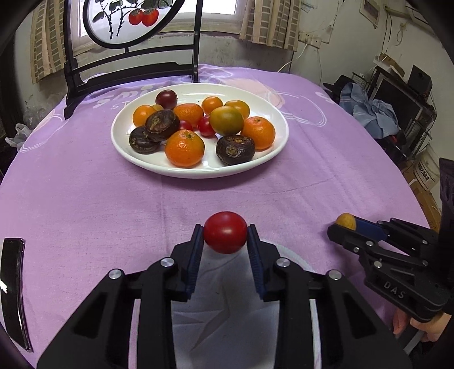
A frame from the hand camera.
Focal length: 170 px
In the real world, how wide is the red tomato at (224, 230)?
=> 2.9 centimetres.
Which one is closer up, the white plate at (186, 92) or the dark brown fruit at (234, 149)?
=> The dark brown fruit.
